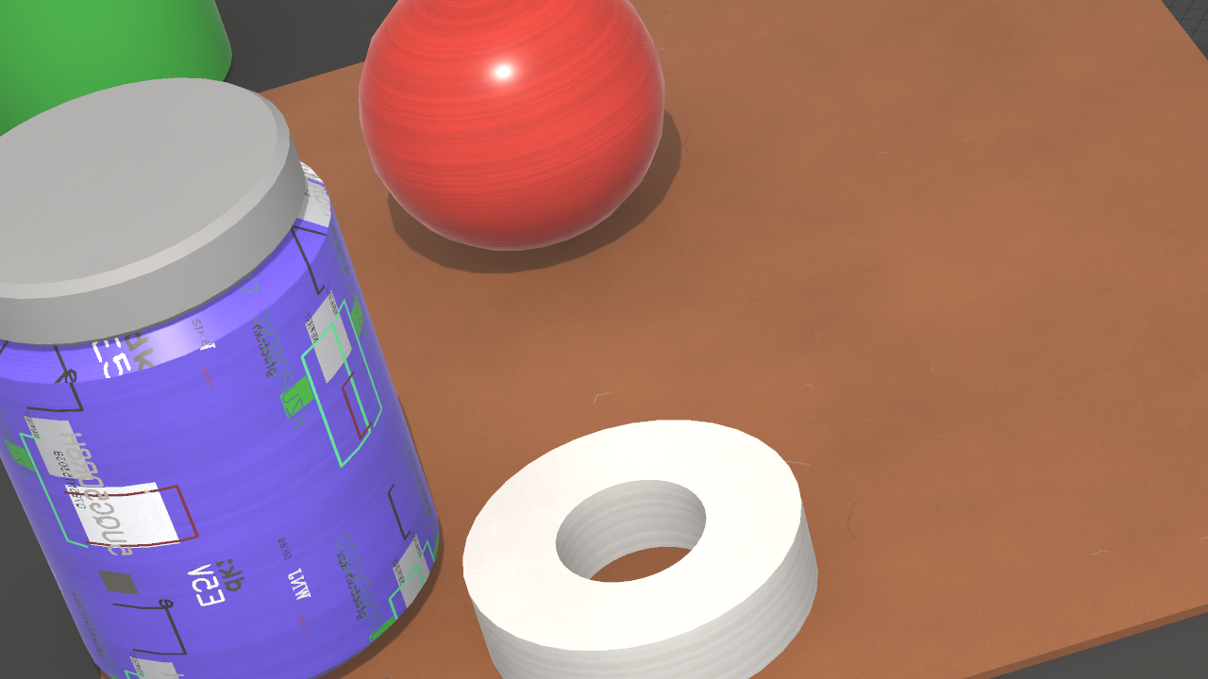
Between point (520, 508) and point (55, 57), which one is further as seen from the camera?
point (55, 57)

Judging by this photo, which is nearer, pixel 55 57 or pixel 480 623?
pixel 480 623

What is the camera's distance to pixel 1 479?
2.270 ft

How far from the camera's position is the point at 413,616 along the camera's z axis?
0.612 metres

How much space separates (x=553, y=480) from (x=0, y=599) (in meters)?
0.139

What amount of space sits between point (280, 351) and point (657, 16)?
268mm

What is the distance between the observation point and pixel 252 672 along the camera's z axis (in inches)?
23.25

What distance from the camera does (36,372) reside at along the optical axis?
549 millimetres

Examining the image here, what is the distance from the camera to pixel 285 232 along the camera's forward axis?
558 mm

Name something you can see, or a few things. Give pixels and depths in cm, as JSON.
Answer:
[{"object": "jar", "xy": [199, 390], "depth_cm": 55.0}]

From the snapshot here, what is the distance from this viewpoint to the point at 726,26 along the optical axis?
2.570 ft

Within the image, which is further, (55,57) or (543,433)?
(55,57)

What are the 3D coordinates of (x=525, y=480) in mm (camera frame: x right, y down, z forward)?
(-17, 30, 610)

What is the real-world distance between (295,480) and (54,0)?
255mm

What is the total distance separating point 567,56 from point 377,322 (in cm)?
8.5

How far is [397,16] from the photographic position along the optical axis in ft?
2.270

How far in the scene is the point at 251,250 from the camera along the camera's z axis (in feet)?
1.803

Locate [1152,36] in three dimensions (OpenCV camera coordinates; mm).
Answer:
(141, -78, 731)
